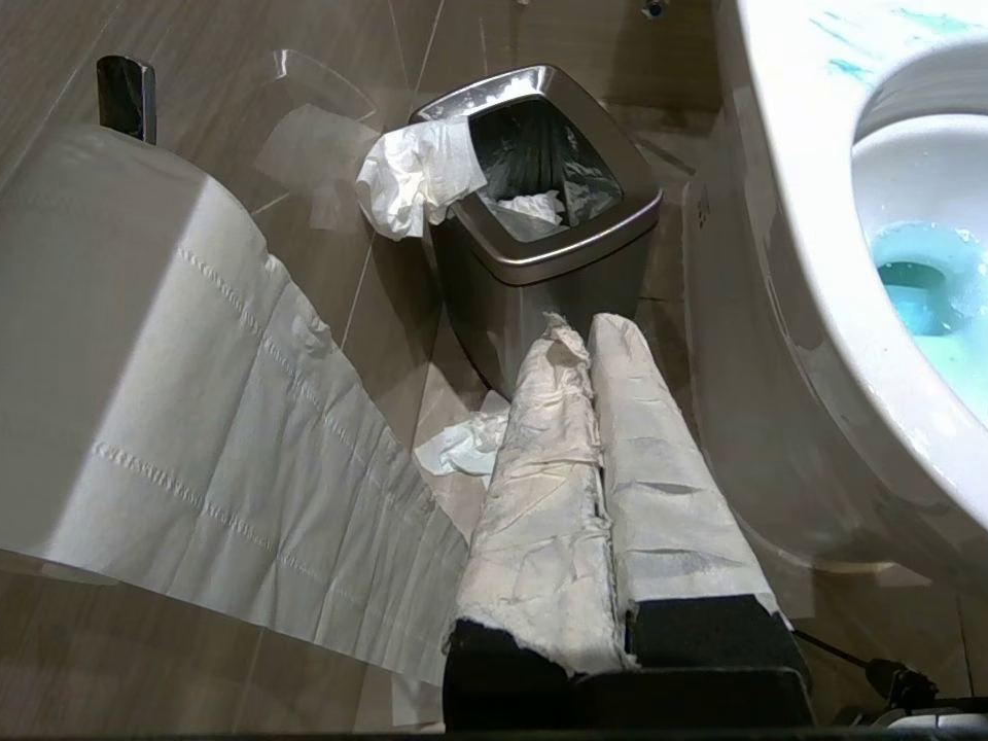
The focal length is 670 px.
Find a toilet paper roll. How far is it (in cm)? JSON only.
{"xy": [67, 341], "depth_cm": 15.5}
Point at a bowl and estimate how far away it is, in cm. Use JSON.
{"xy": [787, 206], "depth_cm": 42.1}
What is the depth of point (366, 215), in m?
0.57
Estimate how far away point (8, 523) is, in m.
0.14
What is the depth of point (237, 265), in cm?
19.2
